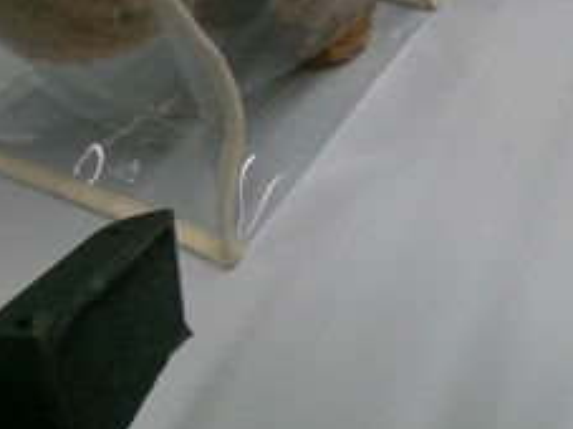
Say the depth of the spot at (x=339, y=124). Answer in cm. ~31.5 cm
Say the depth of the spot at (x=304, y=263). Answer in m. ~0.258 m
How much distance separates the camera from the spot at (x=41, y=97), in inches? ~14.5 in
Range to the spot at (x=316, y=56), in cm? ~34.2 cm
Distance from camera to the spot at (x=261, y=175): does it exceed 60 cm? Nope
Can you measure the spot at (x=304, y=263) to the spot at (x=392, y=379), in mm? ~69 mm
